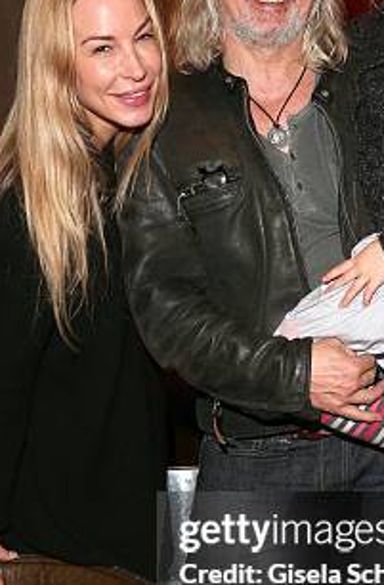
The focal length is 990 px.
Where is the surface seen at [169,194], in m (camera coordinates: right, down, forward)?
(-0.04, -0.17, 1.77)

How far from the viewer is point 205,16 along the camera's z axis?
192cm

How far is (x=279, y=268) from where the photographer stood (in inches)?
70.5

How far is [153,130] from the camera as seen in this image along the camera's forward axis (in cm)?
181

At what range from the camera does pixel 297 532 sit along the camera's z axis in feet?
6.28

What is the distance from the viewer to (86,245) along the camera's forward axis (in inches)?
70.4

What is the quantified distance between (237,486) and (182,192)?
586 mm

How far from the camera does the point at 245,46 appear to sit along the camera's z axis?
1.87m

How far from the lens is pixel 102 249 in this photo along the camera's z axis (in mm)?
1815

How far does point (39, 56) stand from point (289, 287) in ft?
2.01

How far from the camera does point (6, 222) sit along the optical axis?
177 cm

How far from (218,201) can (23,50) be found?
0.46m

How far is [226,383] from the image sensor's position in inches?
66.0

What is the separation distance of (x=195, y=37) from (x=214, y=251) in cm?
43

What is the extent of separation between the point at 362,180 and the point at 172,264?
0.37 metres

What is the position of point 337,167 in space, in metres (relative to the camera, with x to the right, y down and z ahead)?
(0.26, -0.23, 1.80)

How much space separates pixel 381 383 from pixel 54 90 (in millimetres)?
778

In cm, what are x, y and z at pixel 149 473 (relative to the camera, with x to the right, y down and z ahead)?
(-8, 35, 191)
